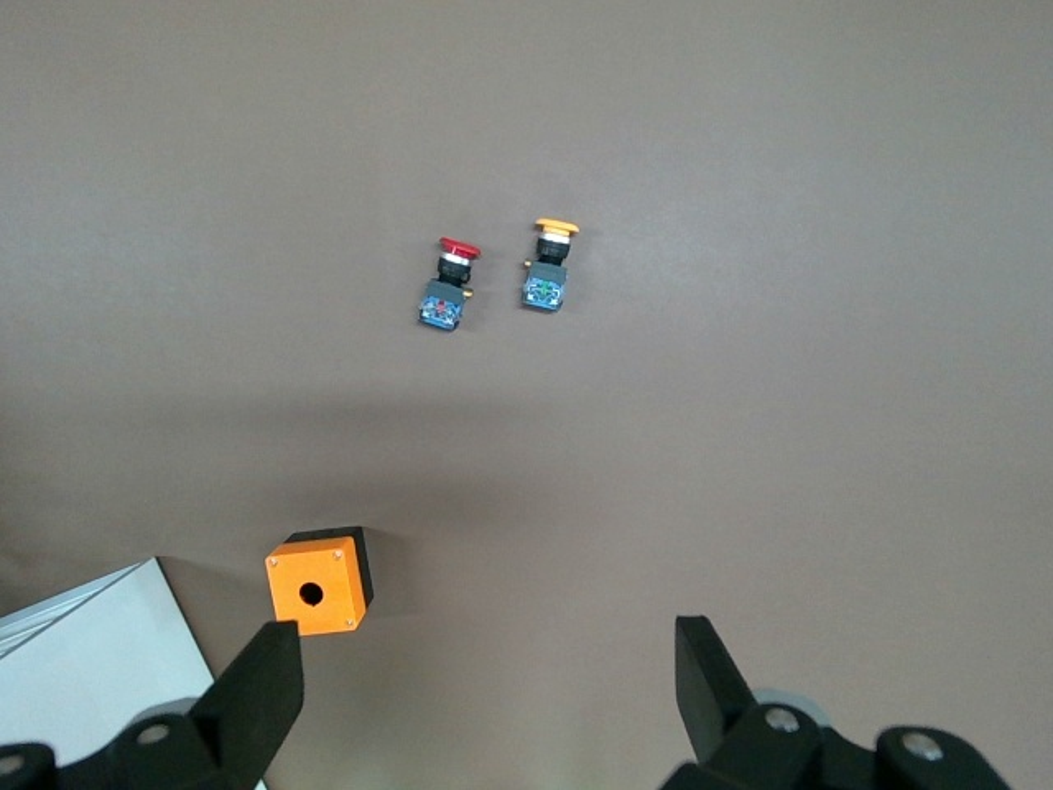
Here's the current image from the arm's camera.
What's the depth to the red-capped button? 22.0 inches
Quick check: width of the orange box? 3.4 inches
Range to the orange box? 22.3 inches
